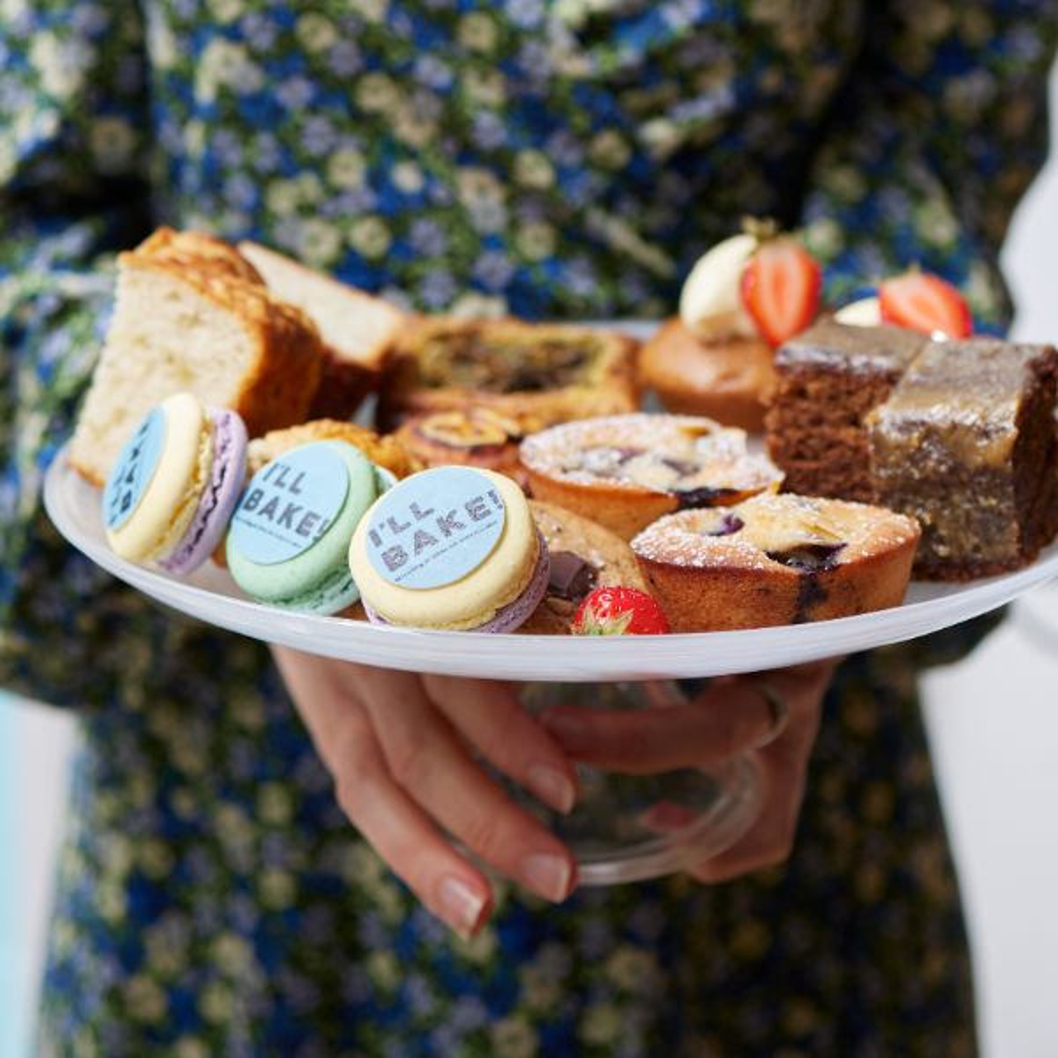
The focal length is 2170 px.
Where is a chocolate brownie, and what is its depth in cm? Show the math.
Location: (834, 404)
Endpoints: (801, 492), (863, 327)
Size in pixels = √((863 - 801)² + (492 - 327)²) = 176 px
Real size ≈ 5.0 cm
Depth = focal length × real size / size in pixels = 2170 × 5.0 / 176 = 61.6 cm
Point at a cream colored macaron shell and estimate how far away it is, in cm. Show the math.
Location: (464, 591)
Endpoints: (369, 605), (538, 543)
Size in pixels = √((538 - 369)² + (605 - 543)²) = 180 px
Real size ≈ 4.3 cm
Depth = focal length × real size / size in pixels = 2170 × 4.3 / 180 = 51.8 cm
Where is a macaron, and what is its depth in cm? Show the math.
Location: (450, 554)
Endpoints: (350, 554), (547, 552)
Size in pixels = √((547 - 350)² + (554 - 552)²) = 197 px
Real size ≈ 4.7 cm
Depth = focal length × real size / size in pixels = 2170 × 4.7 / 197 = 51.8 cm
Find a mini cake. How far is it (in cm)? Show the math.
Location: (776, 561)
Endpoints: (642, 568), (914, 554)
Size in pixels = √((914 - 642)² + (568 - 554)²) = 272 px
Real size ≈ 6.7 cm
Depth = focal length × real size / size in pixels = 2170 × 6.7 / 272 = 53.5 cm
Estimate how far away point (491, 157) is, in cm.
75.1
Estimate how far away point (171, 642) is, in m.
0.744
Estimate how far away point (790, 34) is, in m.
0.725
